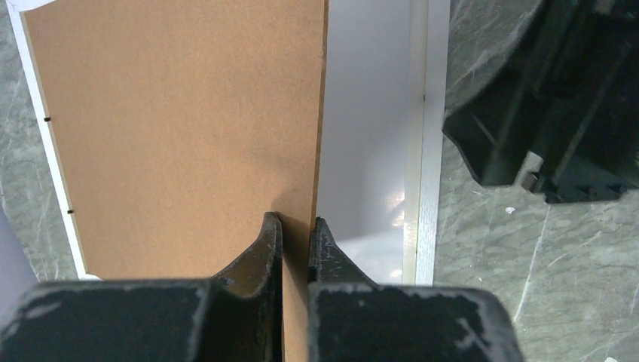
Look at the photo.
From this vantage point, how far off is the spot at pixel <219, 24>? ~15.8 cm.
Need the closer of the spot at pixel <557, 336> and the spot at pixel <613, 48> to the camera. The spot at pixel <613, 48>.
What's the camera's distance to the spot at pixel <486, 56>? ~24.4 cm.
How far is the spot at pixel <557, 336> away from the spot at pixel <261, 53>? ~33.6 cm.
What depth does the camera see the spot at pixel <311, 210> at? ~13.7 cm.
